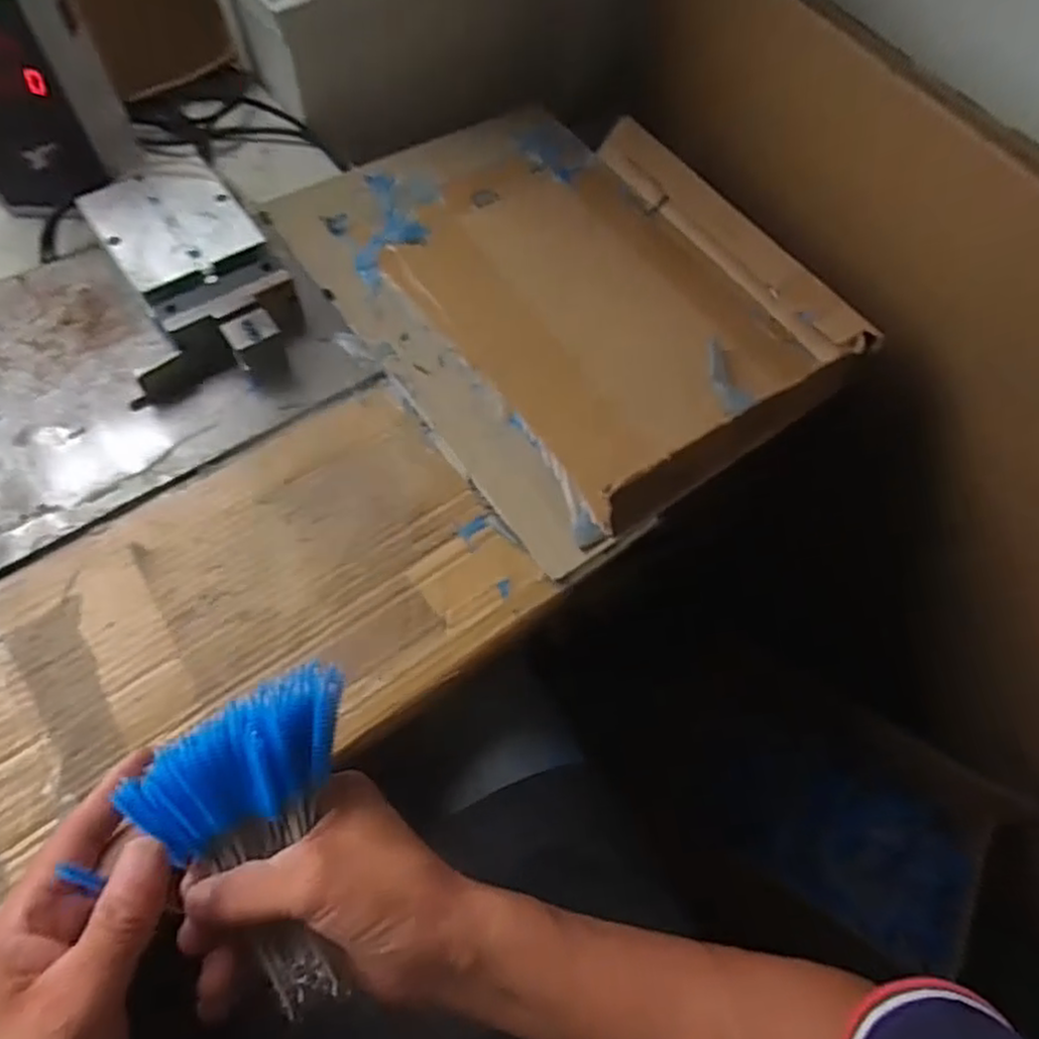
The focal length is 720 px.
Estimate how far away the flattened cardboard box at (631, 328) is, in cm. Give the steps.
Endpoints: (472, 166), (726, 465)
Actual size ~ 31.2 cm
Size in the image = sqrt((726 - 472)**2 + (465 - 166)**2) = 392 px
Depth = focal length * actual size / size in the image = 720 * 31.2 / 392 = 57.3 cm
